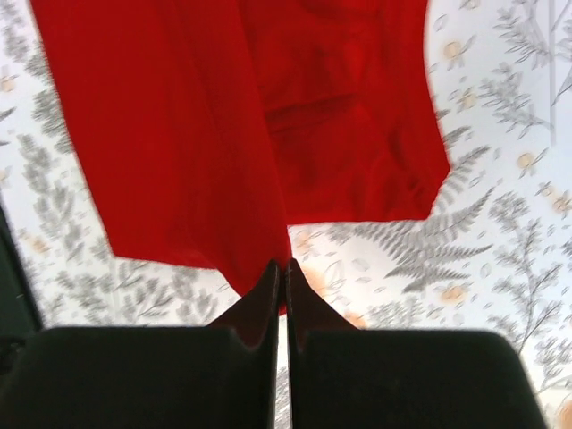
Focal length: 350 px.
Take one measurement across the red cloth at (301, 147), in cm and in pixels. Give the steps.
Real span ≈ 26.1 cm
Edges: (75, 147), (442, 147)
Span in the image = 442 - 75 = 367 px
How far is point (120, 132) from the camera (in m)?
0.243
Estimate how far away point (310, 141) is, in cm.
23.2
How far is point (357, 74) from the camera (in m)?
0.218
